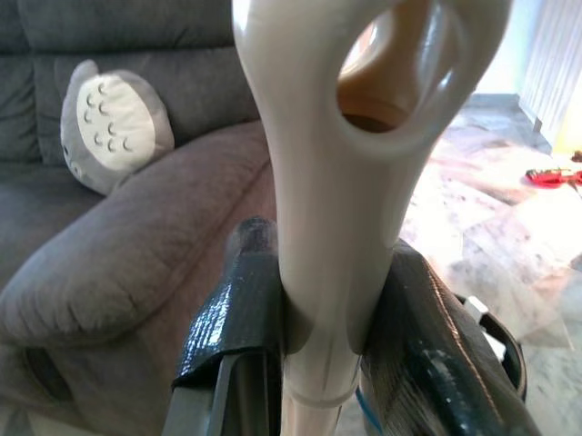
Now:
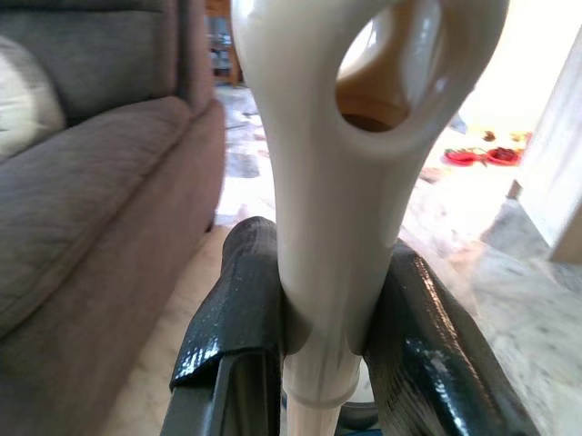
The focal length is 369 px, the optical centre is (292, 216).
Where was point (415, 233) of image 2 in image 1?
[494, 257]
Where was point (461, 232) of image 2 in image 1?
[548, 258]
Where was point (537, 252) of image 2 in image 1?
out of view
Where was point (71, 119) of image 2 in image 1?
[178, 140]
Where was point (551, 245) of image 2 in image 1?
out of view
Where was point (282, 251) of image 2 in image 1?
on the gripper
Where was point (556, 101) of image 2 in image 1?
out of view
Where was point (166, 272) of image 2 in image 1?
hidden
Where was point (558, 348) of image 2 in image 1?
out of view
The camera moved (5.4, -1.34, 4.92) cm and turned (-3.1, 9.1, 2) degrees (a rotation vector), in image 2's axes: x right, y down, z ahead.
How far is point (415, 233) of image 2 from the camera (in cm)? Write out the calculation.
In image 1: (494, 257)
Lens distortion: small
Corrected for the turn = (494, 257) rotated by (3.1, -9.1, -2) degrees = (424, 229)
Parallax in x = 424 − 415 = 9 px, too small to triangulate
Depth by eye ≈ 127.9 cm
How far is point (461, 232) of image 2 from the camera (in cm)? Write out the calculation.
In image 1: (548, 258)
Lens distortion: small
Corrected for the turn = (548, 258) rotated by (3.1, -9.1, -2) degrees = (469, 228)
Parallax in x = 469 − 461 = 8 px, too small to triangulate
Depth by eye ≈ 127.7 cm
